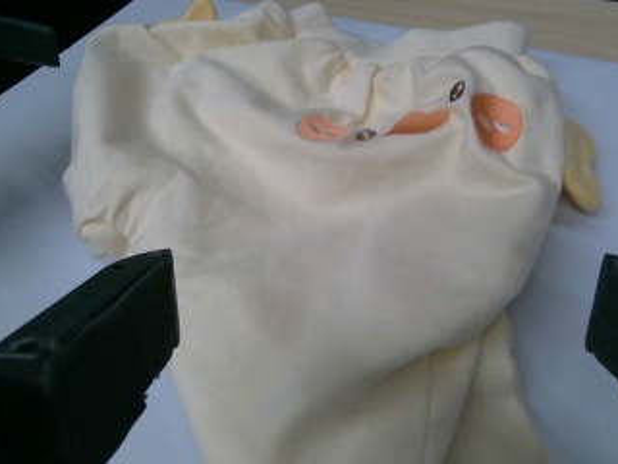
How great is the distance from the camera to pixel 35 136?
0.386 m

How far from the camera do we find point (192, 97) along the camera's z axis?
0.242 m

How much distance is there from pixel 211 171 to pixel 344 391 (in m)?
0.128

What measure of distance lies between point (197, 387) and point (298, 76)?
0.186 metres

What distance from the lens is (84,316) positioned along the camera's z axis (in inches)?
2.60

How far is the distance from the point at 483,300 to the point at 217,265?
101 mm

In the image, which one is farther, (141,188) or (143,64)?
(143,64)

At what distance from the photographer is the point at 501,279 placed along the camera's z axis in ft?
0.461

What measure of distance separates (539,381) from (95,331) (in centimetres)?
14.6

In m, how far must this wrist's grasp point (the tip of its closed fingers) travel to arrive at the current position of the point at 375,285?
0.040

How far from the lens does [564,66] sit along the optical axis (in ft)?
0.766

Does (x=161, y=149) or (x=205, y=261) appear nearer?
(x=205, y=261)

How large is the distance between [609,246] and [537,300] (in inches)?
1.55

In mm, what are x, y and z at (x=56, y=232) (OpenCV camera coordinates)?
(-167, 1, 291)

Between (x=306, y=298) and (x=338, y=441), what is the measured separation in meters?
0.049

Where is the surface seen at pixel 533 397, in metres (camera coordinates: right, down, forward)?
(0.080, 0.059, 0.143)

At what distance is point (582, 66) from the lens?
0.752ft

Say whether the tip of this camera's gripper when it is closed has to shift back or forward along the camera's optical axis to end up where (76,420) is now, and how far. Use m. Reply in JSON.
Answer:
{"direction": "back", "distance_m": 0.050}

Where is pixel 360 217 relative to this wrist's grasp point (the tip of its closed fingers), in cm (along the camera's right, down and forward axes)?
(0.5, -1.3, 6.9)

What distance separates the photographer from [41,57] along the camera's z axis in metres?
0.276

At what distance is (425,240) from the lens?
0.158m

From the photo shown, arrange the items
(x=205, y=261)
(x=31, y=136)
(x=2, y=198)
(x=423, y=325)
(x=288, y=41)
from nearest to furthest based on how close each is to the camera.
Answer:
(x=423, y=325)
(x=205, y=261)
(x=288, y=41)
(x=2, y=198)
(x=31, y=136)

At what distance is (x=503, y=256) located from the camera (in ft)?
0.471

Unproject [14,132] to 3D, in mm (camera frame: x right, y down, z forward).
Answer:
(-269, -91, 403)

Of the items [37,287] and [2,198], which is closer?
[37,287]

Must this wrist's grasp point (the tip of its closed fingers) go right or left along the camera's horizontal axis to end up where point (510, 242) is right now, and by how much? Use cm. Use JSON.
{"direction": "right", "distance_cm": 5.6}

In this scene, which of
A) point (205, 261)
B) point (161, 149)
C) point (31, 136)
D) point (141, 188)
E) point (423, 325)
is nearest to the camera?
point (423, 325)
